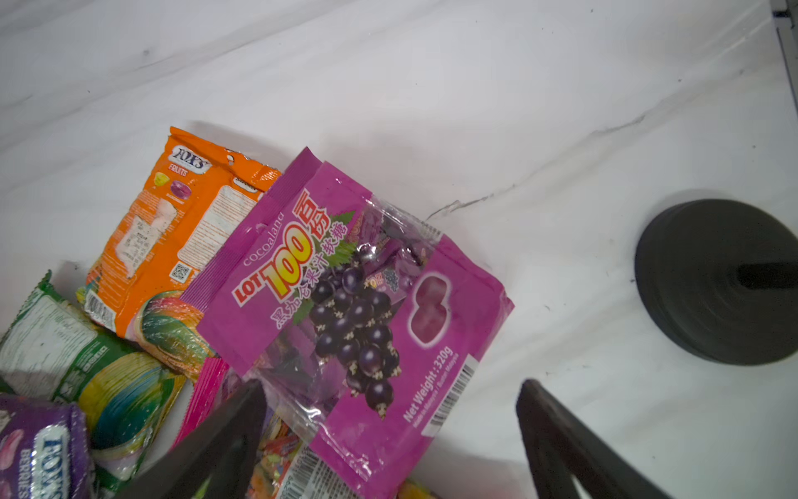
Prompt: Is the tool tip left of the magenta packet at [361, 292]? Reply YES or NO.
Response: NO

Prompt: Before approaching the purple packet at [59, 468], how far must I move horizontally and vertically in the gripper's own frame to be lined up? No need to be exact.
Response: left by 19 cm / down by 9 cm

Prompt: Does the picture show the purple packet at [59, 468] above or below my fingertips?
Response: below

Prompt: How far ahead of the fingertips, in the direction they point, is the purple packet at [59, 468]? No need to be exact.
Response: about 2 cm

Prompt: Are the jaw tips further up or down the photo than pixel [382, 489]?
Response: up

